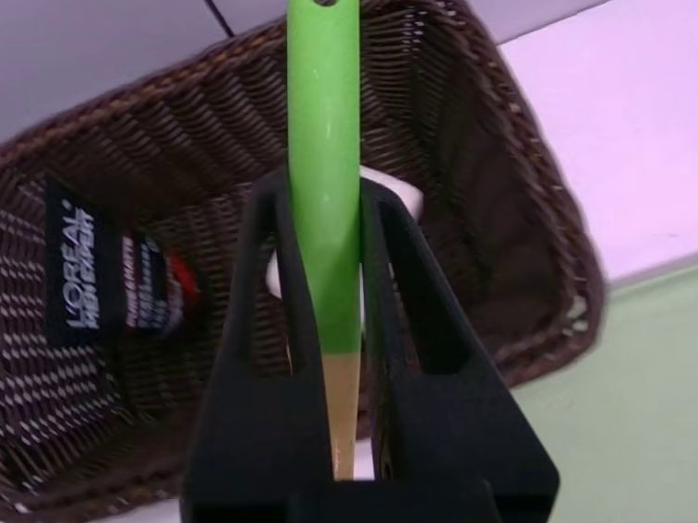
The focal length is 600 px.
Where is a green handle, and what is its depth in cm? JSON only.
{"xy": [320, 25], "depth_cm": 11.8}
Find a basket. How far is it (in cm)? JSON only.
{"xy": [78, 412], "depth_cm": 33.6}
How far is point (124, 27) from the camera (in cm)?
28.1
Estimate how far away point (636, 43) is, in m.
0.354
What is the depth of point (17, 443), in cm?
29.3
